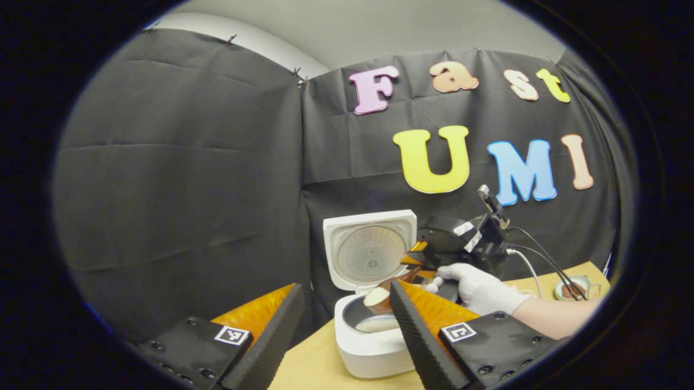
measured depth of the spot at pixel <321, 245>: 107 centimeters
measured depth of the spot at pixel <427, 113>: 87 centimeters
measured depth of the spot at pixel <185, 138>: 52 centimeters
measured depth of the spot at pixel <247, 236>: 75 centimeters
